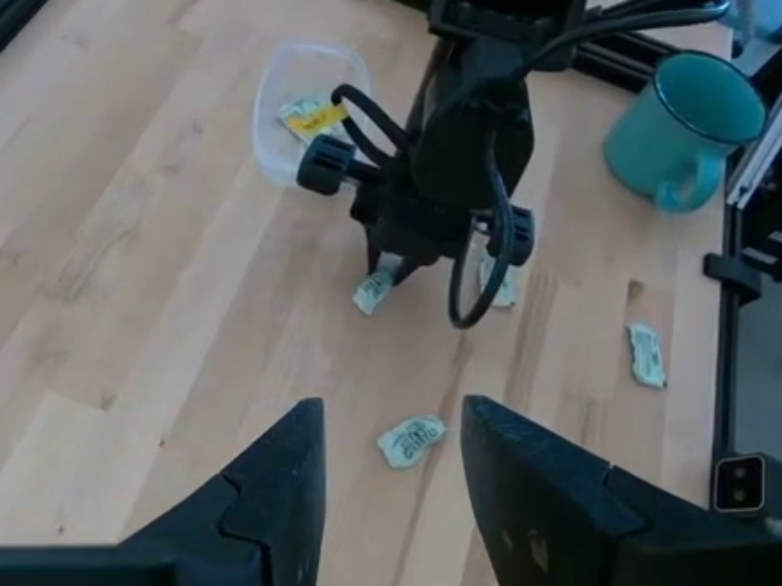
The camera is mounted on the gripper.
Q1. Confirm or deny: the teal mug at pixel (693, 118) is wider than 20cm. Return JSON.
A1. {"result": false}

